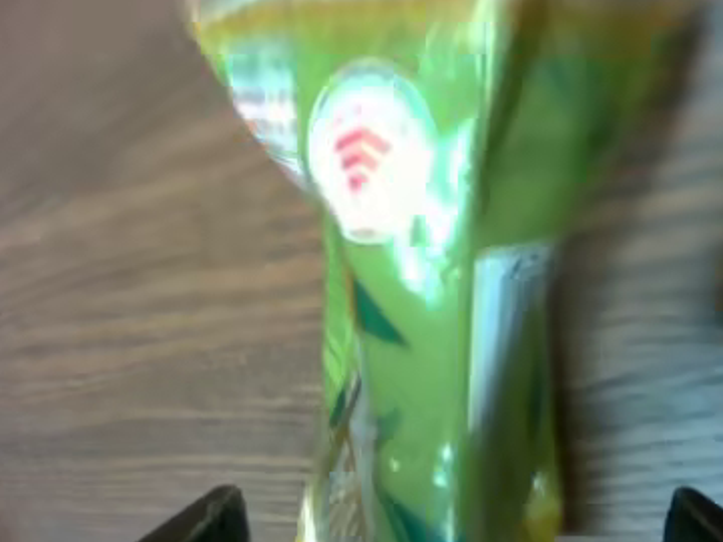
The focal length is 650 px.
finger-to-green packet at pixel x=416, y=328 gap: 1 inch
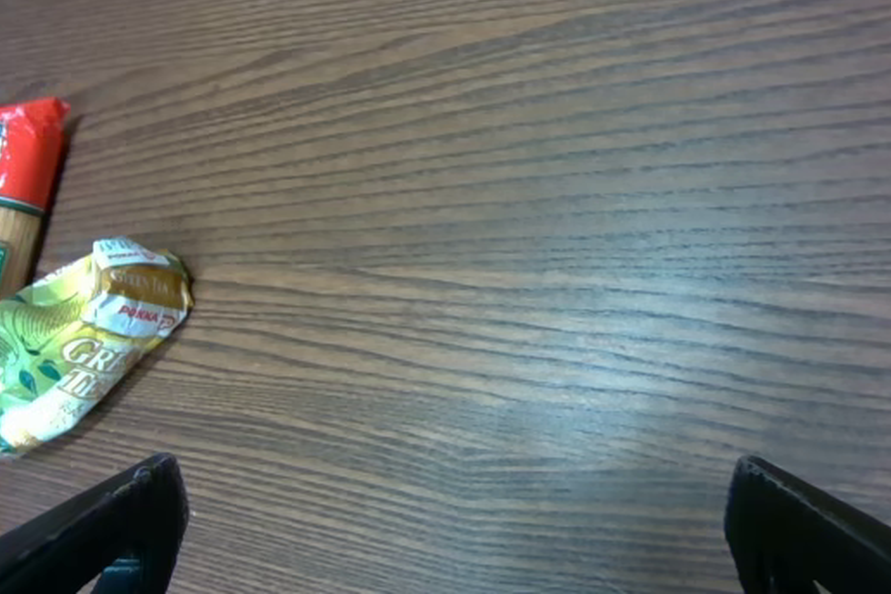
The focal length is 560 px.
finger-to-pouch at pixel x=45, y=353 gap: 10 inches
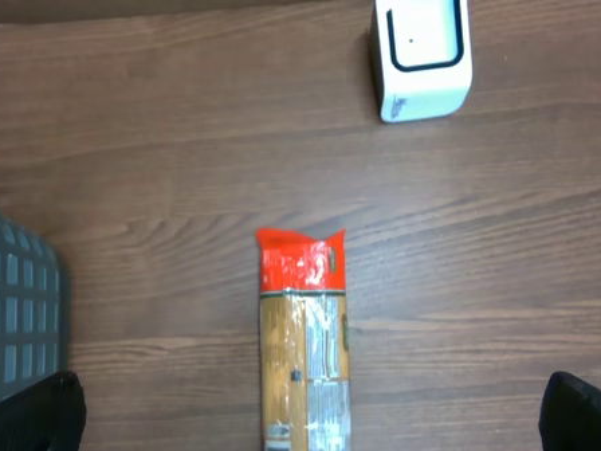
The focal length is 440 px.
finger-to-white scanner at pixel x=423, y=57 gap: 16 inches
